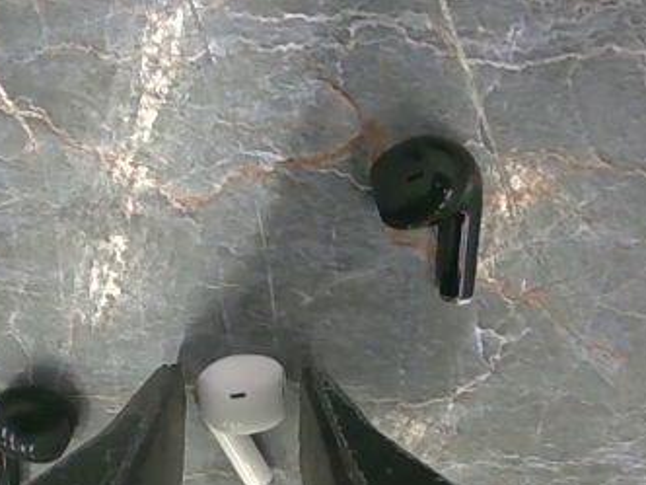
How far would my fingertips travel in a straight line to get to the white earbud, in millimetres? 6 mm
